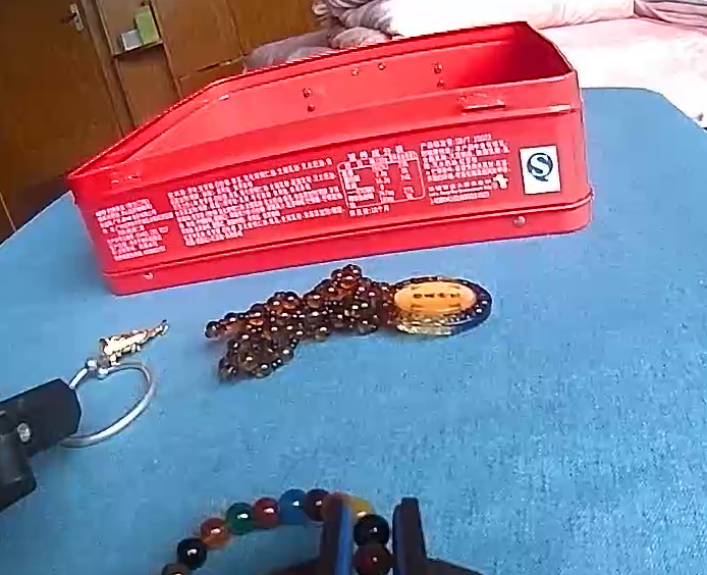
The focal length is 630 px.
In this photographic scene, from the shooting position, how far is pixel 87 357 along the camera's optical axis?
264mm

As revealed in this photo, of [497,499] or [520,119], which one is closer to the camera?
[497,499]

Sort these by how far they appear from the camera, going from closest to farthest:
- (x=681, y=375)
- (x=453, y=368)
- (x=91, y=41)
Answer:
(x=681, y=375), (x=453, y=368), (x=91, y=41)

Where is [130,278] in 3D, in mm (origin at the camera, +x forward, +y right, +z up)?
(311, -115, 6)

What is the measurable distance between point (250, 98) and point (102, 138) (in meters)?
3.683

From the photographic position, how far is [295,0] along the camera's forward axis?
11.011 ft

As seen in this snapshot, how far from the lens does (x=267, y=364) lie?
0.213m

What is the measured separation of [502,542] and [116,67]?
12.646 feet

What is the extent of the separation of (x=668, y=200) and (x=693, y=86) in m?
1.084

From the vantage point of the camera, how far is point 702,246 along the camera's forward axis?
228 mm

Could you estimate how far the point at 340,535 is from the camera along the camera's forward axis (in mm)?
102

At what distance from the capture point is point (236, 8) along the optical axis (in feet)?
10.718

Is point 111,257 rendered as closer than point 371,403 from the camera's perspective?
No

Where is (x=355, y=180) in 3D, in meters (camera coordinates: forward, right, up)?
(0.266, 0.001, 0.046)

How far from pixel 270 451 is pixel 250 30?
3.556 m

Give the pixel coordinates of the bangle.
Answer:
(120, 404)

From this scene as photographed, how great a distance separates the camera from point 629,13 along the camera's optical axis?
1302 millimetres

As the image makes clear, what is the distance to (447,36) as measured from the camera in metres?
0.436

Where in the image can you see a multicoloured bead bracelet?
(217, 541)
